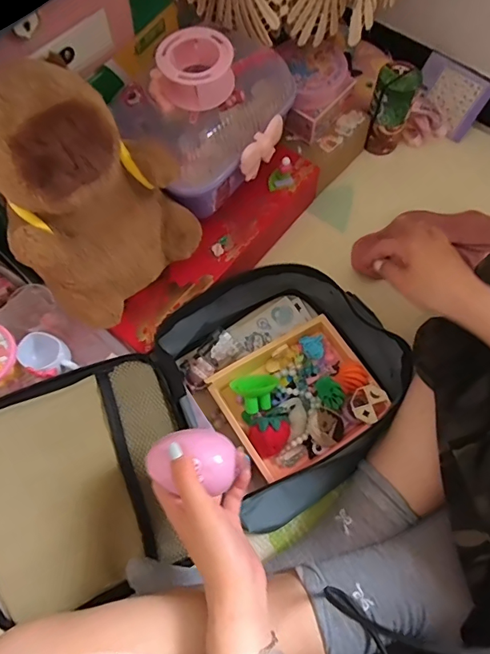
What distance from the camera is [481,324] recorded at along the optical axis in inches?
15.18

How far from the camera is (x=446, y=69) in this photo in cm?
67.6

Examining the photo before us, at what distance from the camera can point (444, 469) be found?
40.7 cm

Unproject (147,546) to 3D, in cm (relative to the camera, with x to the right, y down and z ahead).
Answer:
(-10.1, 22.6, 46.7)

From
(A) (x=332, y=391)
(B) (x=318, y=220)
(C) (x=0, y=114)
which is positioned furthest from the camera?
(B) (x=318, y=220)

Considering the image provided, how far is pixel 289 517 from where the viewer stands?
468 millimetres

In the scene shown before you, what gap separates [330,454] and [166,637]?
0.247m

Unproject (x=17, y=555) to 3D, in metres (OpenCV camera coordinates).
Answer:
(-0.219, 0.220, 0.438)

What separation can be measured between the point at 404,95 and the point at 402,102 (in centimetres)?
1.1

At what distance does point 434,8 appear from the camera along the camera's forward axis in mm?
644

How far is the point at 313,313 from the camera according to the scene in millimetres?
585

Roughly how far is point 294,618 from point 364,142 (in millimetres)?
616

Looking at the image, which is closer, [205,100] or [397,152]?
[205,100]

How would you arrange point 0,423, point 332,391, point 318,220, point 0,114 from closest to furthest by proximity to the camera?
point 0,114 < point 0,423 < point 332,391 < point 318,220

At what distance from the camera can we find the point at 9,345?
1.482ft

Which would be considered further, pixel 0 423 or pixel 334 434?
pixel 334 434

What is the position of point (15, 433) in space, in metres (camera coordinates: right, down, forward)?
(-0.218, 0.100, 0.431)

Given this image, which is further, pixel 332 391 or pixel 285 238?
pixel 285 238

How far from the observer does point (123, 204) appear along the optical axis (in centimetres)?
41.9

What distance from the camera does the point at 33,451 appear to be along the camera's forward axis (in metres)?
0.437

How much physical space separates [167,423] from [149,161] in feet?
0.863

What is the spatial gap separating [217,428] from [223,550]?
0.205 meters

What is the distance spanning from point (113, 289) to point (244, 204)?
0.667ft
